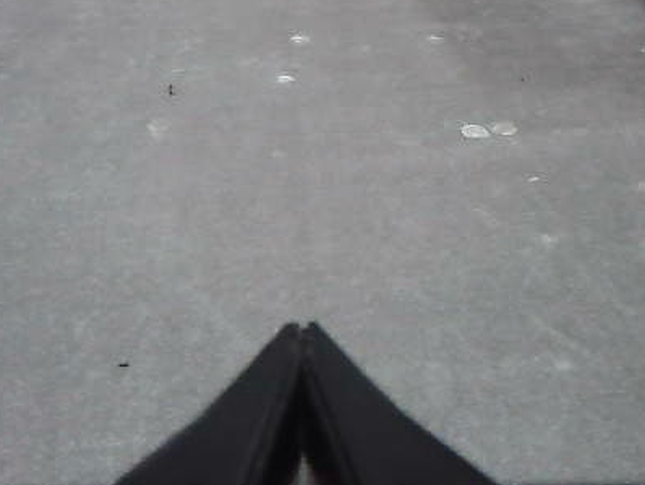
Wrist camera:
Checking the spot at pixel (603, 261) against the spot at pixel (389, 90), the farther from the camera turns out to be the spot at pixel (389, 90).
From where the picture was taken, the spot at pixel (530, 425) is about 26.6 cm away.
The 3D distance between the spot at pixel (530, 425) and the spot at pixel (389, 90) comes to 27.5 cm.
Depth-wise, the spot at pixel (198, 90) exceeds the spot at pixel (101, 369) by 19.8 cm.
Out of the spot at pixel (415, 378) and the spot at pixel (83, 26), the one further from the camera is the spot at pixel (83, 26).
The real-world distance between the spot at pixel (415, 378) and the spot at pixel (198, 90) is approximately 27.8 cm.
